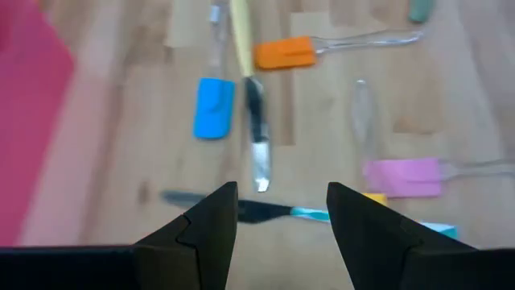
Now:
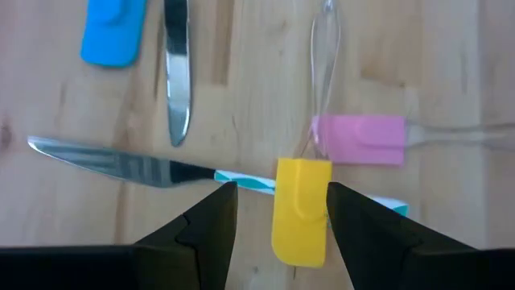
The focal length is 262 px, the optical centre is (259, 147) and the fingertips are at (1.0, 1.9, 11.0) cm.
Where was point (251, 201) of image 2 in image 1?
[322, 231]
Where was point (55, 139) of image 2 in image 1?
[176, 192]
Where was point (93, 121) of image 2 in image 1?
[201, 176]
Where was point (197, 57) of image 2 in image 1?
[270, 126]
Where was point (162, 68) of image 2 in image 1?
[246, 136]
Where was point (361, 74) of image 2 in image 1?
[395, 129]
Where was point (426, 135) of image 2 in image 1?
[458, 171]
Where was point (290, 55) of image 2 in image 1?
[339, 121]
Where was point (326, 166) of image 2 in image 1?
[379, 197]
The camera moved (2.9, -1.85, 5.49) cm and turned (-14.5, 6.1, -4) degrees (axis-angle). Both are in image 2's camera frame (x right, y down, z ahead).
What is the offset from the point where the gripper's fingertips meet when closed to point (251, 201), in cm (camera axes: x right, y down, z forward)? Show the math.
Match in image 1: (322, 231)
Lens distortion: small
With the camera's turn undone = (322, 231) rotated by (14.5, -6.1, 4) degrees = (287, 164)
Disparity in y = 164 − 201 = -37 px
Pixels from centre = 164 − 147 = 17 px
Depth = (focal length × move down − pixels from centre × move ahead) ÷ disparity = (262 × (-1.85) − 17 × 5.49) ÷ (-37) = (-484.7 − 93.33) ÷ (-37) = -578.03 ÷ (-37) = 15.6 cm
Right of the camera = (x − centre x) × depth ÷ focal length = (251 − 259) × 15.6 ÷ 262 = -0.5 cm
Down from the camera = (y − centre y) × depth ÷ focal length = (201 − 147) × 15.6 ÷ 262 = 3.2 cm
From the fingertips = (right, down, depth) − fingertips = (-0.5, 3.2, 15.6) − (1.0, 1.9, 11.0) = (-1.5, 1.3, 4.6) cm
Between the fingers? no
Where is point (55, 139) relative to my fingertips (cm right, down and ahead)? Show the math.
Match in image 1: (176, 192)
Lens distortion: small
With the camera's turn undone = (176, 192) rotated by (14.5, -6.1, 4) degrees = (144, 119)
Disparity in x = 144 − 55 = 89 px
Pixels from centre = 144 − 259 = -115 px
Depth = (focal length × move right − pixels from centre × move ahead) ÷ disparity = (262 × 2.9 − (-115) × 5.49) ÷ 89 = (759.8 − (-631.35)) ÷ 89 = 1391.15 ÷ 89 = 15.6 cm
Right of the camera ≈ -12.4 cm
Down from the camera ≈ -0.5 cm
From the fingertips = (right, down, depth) − fingertips = (-12.4, -0.5, 15.6) − (1.0, 1.9, 11.0) = (-13.4, -2.4, 4.6) cm
Between the fingers? no
